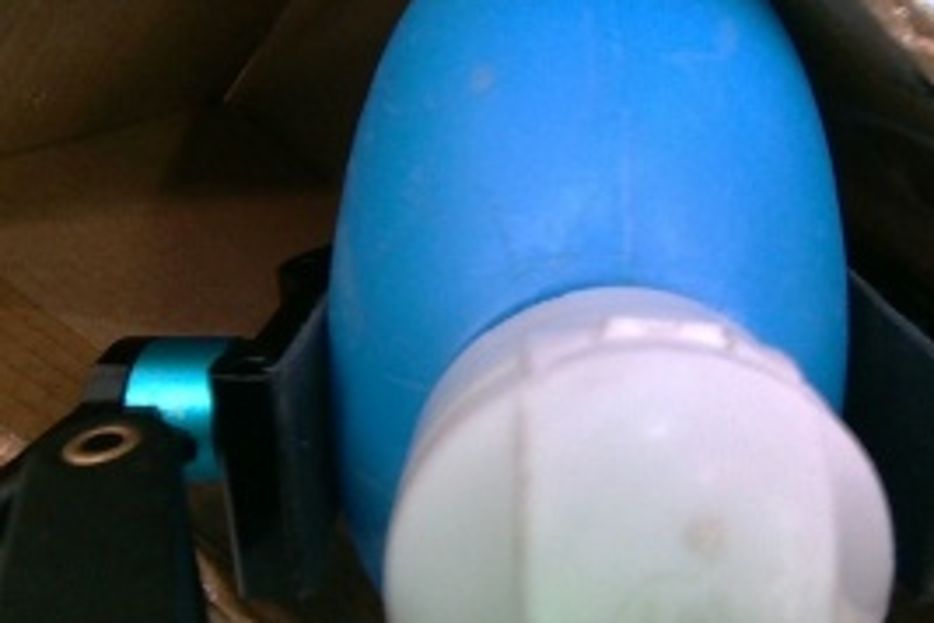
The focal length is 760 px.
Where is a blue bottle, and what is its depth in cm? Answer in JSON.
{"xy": [592, 274], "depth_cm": 7.0}
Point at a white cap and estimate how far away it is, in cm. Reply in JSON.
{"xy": [645, 540], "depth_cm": 5.3}
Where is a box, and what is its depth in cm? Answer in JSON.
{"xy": [82, 36], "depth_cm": 12.3}
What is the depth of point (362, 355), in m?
0.080
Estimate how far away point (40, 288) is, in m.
0.109
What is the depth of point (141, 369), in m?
0.077
